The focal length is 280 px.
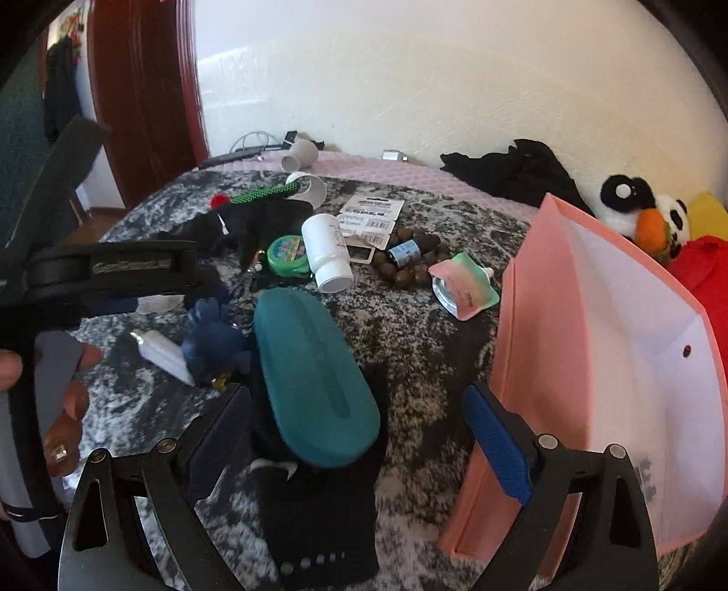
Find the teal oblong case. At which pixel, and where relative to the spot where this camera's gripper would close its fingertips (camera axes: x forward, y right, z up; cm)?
(314, 378), offset (4.0, -2.8, -0.7)

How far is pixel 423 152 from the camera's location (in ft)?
1.852

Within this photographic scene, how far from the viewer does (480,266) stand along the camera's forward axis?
0.315 metres

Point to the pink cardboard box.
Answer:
(592, 346)

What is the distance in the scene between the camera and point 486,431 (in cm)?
8.6

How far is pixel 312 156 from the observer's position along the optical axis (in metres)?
0.464

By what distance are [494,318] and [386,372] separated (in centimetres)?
13.4

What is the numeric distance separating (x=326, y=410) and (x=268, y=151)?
64.4cm

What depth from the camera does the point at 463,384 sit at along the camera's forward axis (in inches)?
8.65

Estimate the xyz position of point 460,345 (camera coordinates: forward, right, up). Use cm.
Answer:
(24.6, 9.6, -3.4)

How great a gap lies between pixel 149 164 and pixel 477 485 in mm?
1832

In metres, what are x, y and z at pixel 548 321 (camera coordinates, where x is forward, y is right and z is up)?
(0.150, 0.124, -0.008)

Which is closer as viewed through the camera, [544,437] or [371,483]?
[544,437]

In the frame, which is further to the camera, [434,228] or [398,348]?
[434,228]

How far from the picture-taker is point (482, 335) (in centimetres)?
25.4

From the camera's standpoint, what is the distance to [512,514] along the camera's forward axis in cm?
9.2

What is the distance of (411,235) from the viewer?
1.095 ft

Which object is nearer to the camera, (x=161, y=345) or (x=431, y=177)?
(x=161, y=345)

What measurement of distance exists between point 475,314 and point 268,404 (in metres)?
0.214
